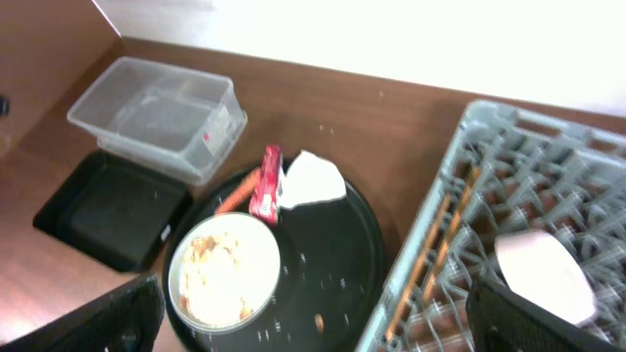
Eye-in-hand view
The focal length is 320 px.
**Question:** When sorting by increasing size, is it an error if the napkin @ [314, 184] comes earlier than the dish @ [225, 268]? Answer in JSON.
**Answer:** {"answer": "no"}

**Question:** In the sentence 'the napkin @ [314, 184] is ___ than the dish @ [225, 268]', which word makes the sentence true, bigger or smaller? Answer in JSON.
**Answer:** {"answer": "smaller"}

